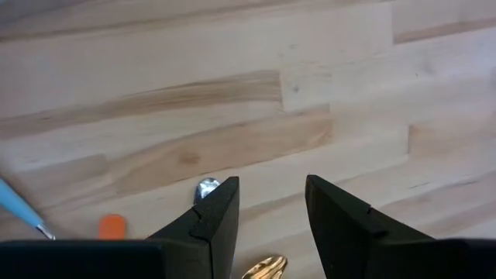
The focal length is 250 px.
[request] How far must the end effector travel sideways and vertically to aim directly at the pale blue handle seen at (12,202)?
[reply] left: 20.0 cm and down: 5.8 cm
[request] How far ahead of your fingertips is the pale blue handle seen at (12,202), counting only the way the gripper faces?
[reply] about 7.3 cm
